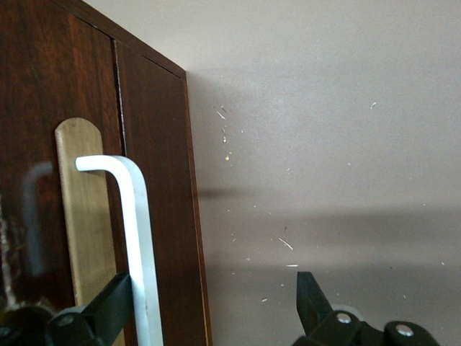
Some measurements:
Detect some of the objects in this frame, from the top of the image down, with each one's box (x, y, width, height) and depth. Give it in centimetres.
dark brown wooden cabinet: [0, 0, 211, 346], 13.6 cm
white door handle: [76, 155, 88, 191], 13.5 cm

